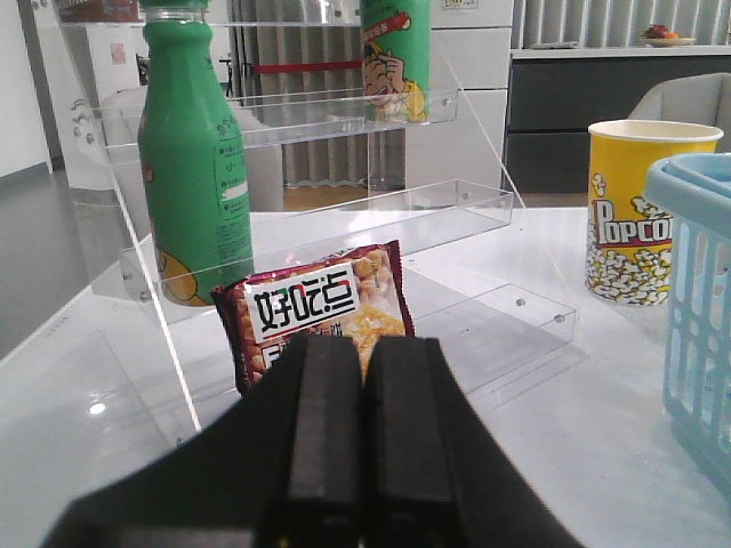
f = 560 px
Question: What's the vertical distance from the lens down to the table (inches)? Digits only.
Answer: 10.5

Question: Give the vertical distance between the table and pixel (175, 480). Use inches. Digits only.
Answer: 8.6

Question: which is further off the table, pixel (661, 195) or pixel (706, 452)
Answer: pixel (661, 195)

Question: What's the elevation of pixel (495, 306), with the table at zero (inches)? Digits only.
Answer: 0.0

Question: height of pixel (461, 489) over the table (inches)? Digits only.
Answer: 8.4

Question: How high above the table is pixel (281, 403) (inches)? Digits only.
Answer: 8.4

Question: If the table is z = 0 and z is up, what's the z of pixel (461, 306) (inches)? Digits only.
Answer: 0.0

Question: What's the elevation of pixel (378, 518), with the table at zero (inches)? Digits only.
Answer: 8.3

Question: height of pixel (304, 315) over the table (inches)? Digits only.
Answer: 4.0

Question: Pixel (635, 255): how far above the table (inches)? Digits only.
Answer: 2.3

